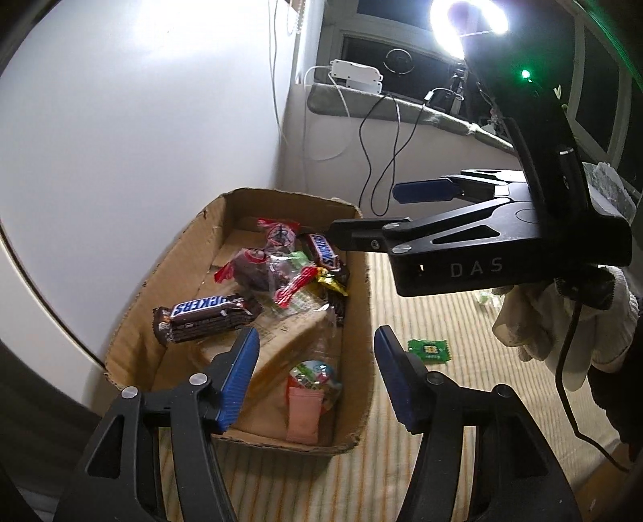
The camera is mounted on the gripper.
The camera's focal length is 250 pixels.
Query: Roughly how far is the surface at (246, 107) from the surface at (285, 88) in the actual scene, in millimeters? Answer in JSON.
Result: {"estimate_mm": 215}
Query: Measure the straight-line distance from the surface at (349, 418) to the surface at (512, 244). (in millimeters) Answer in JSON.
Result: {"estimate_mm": 134}
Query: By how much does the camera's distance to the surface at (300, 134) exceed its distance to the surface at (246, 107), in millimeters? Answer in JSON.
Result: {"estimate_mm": 250}
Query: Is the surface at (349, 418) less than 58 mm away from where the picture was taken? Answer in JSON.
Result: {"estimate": false}
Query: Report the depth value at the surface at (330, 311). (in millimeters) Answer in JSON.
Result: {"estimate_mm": 203}
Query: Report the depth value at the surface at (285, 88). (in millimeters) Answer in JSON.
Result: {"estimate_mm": 455}
